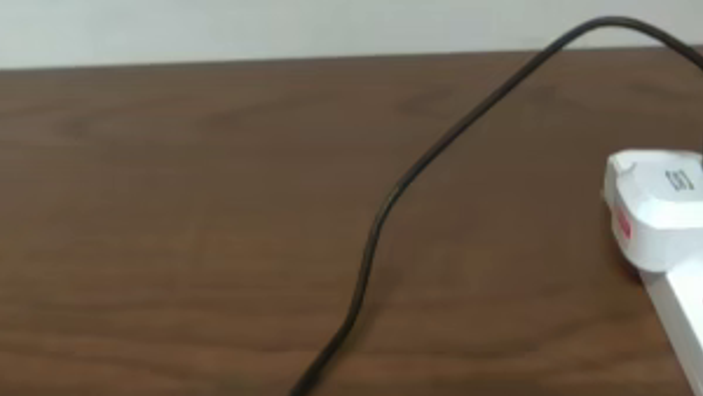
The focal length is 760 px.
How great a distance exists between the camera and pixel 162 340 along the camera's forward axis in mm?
355

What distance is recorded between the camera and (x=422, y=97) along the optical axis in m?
0.55

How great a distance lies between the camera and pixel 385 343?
345 mm

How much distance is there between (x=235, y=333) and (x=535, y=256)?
0.511ft

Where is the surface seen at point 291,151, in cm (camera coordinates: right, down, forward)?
(-3.8, -3.1, 49.5)

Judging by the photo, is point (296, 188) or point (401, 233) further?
point (296, 188)

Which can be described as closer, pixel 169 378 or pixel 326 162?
pixel 169 378

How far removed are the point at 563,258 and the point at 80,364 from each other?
0.24m

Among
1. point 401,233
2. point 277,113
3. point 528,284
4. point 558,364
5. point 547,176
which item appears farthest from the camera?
point 277,113

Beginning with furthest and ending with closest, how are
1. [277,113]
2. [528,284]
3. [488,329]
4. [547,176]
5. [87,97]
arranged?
[87,97], [277,113], [547,176], [528,284], [488,329]

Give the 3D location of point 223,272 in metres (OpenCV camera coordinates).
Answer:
(-0.065, 0.038, 0.395)

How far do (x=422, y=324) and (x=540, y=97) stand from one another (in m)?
0.25

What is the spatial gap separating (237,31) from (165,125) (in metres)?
0.12

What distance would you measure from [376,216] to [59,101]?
29.3 cm

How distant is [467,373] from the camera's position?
0.33 m

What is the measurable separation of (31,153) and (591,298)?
1.220ft

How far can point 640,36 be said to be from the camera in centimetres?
60.6

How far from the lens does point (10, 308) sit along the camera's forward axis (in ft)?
1.25

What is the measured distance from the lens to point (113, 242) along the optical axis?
16.64 inches

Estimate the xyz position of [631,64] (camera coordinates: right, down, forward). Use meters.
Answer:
(0.217, -0.103, 0.578)

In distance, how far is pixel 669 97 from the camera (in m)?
0.53

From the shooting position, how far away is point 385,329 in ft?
1.16

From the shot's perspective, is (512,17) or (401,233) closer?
(401,233)
